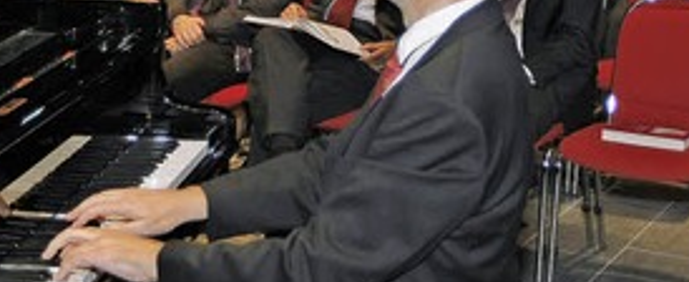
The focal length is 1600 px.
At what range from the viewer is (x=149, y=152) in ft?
11.1

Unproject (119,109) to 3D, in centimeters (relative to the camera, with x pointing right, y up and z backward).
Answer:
(-49, 7, -349)

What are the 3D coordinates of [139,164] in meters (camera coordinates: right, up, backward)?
(-0.42, -0.05, -3.28)

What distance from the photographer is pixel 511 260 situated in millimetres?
2481

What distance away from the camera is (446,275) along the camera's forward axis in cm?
240

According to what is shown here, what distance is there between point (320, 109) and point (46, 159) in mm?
2434

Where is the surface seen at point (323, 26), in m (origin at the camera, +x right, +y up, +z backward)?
(-0.07, 0.36, -5.00)

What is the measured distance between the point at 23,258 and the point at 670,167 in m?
2.53

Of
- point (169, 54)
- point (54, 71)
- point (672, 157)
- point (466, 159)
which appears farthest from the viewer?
point (169, 54)

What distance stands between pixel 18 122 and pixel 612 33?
3977 mm

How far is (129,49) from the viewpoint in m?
3.55

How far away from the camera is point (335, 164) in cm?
248

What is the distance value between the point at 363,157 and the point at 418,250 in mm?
169

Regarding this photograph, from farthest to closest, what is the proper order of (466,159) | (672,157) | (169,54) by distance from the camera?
(169,54) > (672,157) > (466,159)

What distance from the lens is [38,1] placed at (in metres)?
3.83

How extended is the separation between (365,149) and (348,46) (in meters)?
2.60

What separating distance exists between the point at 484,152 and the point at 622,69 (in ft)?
9.24

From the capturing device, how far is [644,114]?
16.5ft

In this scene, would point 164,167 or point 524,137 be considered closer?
point 524,137

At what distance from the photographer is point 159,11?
12.2ft

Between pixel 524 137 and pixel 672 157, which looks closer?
pixel 524 137

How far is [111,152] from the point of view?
334 centimetres

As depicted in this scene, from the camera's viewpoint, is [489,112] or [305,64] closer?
[489,112]
